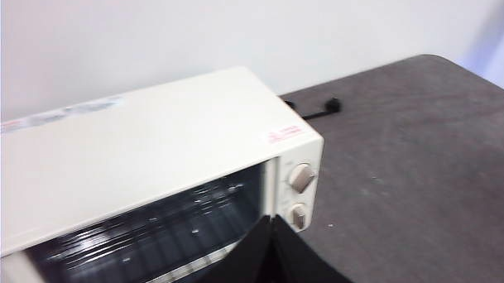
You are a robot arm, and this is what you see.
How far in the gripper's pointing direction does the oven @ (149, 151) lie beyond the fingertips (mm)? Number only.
291
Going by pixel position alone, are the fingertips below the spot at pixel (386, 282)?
no
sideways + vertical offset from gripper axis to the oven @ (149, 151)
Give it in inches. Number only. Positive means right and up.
-5.4, -3.0
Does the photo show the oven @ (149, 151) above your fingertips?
yes
